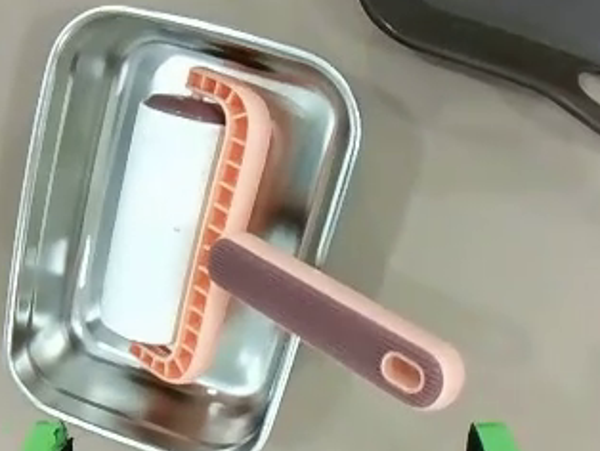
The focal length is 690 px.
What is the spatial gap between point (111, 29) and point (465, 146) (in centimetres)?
16.0

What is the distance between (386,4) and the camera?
0.269 m

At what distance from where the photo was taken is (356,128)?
24.9 cm

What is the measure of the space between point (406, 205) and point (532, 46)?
90mm

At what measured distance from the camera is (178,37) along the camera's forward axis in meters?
0.296

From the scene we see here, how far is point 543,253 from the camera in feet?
1.000

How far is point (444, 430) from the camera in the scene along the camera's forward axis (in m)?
0.331

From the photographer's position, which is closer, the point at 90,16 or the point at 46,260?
the point at 90,16

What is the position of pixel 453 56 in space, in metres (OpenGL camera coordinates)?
(0.061, 0.067, -0.265)

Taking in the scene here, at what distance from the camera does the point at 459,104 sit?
297 mm

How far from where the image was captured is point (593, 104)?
26.0 centimetres

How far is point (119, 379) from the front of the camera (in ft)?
1.083

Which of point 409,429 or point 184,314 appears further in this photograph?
point 409,429

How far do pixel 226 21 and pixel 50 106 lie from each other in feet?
0.289

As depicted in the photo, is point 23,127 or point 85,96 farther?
point 23,127

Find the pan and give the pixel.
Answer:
[67,297]

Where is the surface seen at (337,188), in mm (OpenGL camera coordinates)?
(14, 14, -255)

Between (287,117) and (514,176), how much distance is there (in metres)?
0.105
